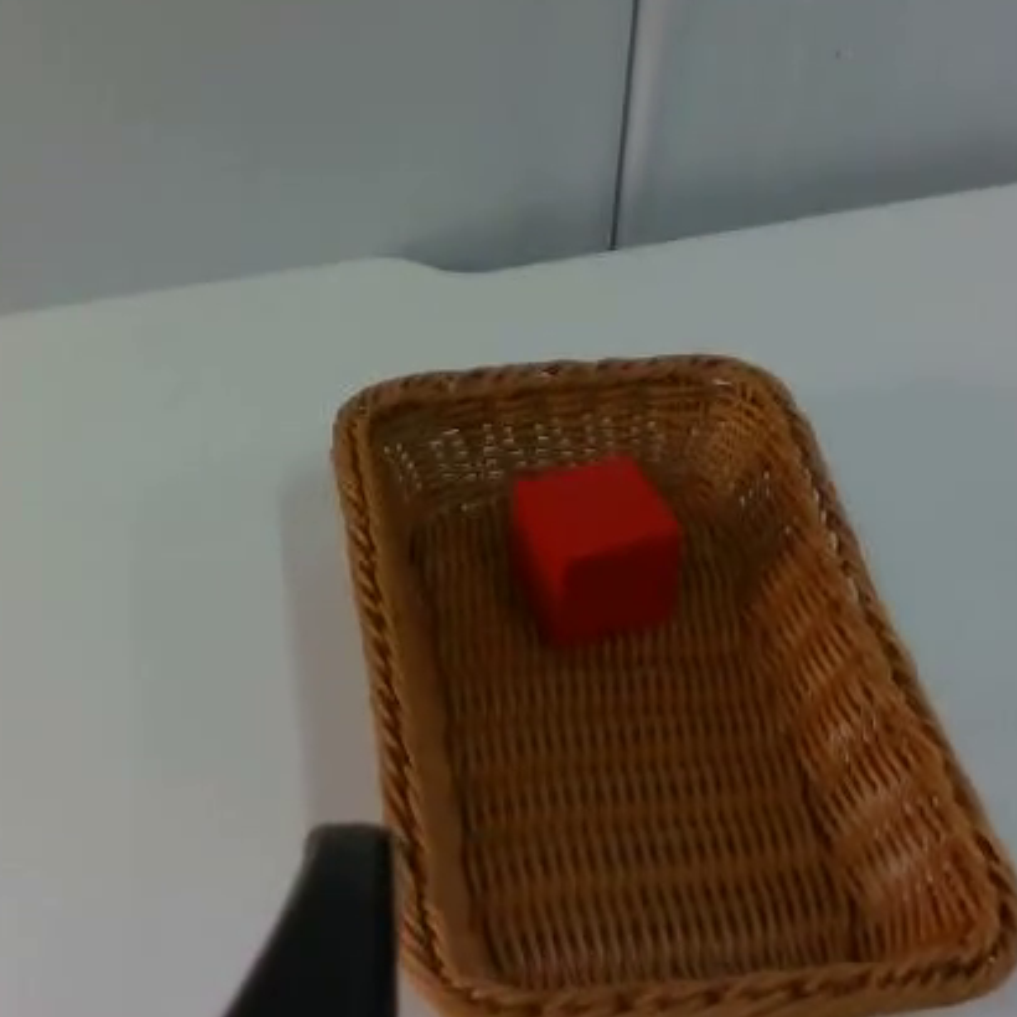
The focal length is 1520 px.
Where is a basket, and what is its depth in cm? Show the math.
Pixel: (370, 608)
Edge pixels: (377, 734), (910, 660)
Size in the image = sqrt((910 - 377)**2 + (734 - 660)**2) = 538 px
Actual size ~ 18.7 cm
Depth = focal length * actual size / size in the image = 1520 * 18.7 / 538 = 52.8 cm
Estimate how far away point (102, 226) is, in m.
0.771
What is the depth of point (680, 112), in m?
0.794
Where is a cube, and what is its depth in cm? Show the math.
Pixel: (599, 544)
Edge pixels: (580, 464), (614, 632)
Size in the image = sqrt((614 - 580)**2 + (632 - 464)**2) = 171 px
Actual size ~ 6.6 cm
Depth = focal length * actual size / size in the image = 1520 * 6.6 / 171 = 58.7 cm
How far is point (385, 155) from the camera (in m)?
0.774
